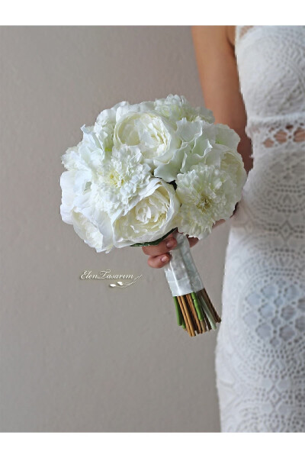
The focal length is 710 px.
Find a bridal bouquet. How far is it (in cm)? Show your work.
Position in the image: (154, 188)
Edge pixels: (122, 103), (207, 330)
Apparent span = sqrt((207 - 122)^2 + (330 - 103)^2) = 242 px
Physical span: about 29.8 cm
Depth = focal length * physical span / apparent span = 710 * 29.8 / 242 = 87.4 cm
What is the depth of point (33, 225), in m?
1.24
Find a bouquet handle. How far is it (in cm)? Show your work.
Position in the image: (189, 290)
Edge pixels: (173, 233), (201, 333)
Apparent span = sqrt((201 - 173)^2 + (333 - 233)^2) = 104 px
Physical span: about 14.6 cm
Depth = focal length * physical span / apparent span = 710 * 14.6 / 104 = 99.7 cm
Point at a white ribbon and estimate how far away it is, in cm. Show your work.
Position in the image: (182, 269)
Edge pixels: (178, 232), (184, 293)
Apparent span = sqrt((184 - 178)^2 + (293 - 232)^2) = 61 px
Physical span: about 8.6 cm
Depth = focal length * physical span / apparent span = 710 * 8.6 / 61 = 100.1 cm
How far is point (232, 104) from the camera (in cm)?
118.0
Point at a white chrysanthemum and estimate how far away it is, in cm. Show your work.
Position in the image: (204, 199)
Edge pixels: (190, 235), (217, 168)
Apparent span = sqrt((217 - 190)^2 + (235 - 168)^2) = 72 px
Physical span: about 8.9 cm
Depth = focal length * physical span / apparent span = 710 * 8.9 / 72 = 87.8 cm
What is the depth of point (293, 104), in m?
1.07
